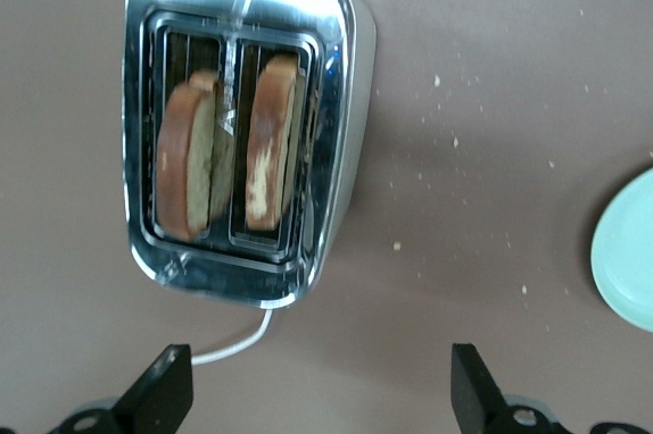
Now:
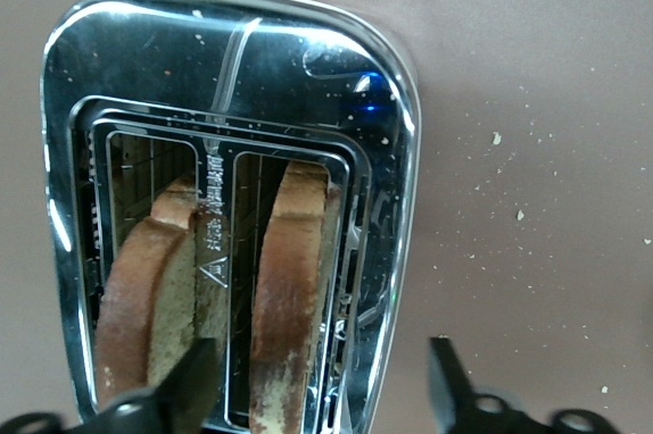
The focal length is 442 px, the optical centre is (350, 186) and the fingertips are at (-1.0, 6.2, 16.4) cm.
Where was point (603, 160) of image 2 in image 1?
[516, 100]
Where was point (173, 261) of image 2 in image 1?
[203, 103]
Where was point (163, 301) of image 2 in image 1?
[197, 125]
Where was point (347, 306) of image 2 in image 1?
[310, 146]
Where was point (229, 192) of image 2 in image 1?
[238, 72]
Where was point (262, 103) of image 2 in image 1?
[261, 11]
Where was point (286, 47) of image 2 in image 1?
out of view
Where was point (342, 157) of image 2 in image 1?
[308, 48]
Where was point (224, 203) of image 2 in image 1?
[235, 78]
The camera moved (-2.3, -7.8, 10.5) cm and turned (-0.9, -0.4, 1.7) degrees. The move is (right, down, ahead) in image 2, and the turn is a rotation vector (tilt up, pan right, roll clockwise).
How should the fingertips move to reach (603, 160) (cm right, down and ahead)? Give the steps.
In image 1: (516, 100)
Lens distortion: small
Without the rotation = (516, 100) rotated by (0.9, 0.4, -1.7) degrees = (517, 88)
Shift in x = 517 − 603 = -86 px
Pixels from centre = 517 − 350 = 167 px
Depth = (focal length × move right − pixels from centre × move ahead) ÷ shift = (442 × (-2.3) − 167 × 10.5) ÷ (-86) = (-1016.6 − 1753.5) ÷ (-86) = -2770.1 ÷ (-86) = 32.2 cm
Right of the camera ≈ 18.6 cm
Down from the camera ≈ -1.9 cm
Offset = (right, down, depth) − fingertips = (18.6, -1.9, 32.2) − (-1.0, 6.2, 16.4) = (19.6, -8.1, 15.8) cm
If I closed now, would that point be between the fingertips? no
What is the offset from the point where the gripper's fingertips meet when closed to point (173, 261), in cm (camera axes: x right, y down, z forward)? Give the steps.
In image 1: (203, 103)
Lens distortion: small
Without the rotation = (203, 103) rotated by (0.9, 0.4, -1.7) degrees = (203, 100)
Shift in y = 100 − 261 = -161 px
Pixels from centre = 100 − 186 = -86 px
Depth = (focal length × move down − pixels from centre × move ahead) ÷ shift = (442 × (-7.8) − (-86) × 10.5) ÷ (-161) = (-3447.6 − (-903)) ÷ (-161) = -2544.6 ÷ (-161) = 15.8 cm
Right of the camera = (x − centre x) × depth ÷ focal length = (173 − 350) × 15.8 ÷ 442 = -6.3 cm
Down from the camera = (y − centre y) × depth ÷ focal length = (261 − 186) × 15.8 ÷ 442 = 2.7 cm
Offset = (right, down, depth) − fingertips = (-6.3, 2.7, 15.8) − (-1.0, 6.2, 16.4) = (-5.3, -3.5, -0.6) cm
If I closed now, would that point be between the fingertips? no
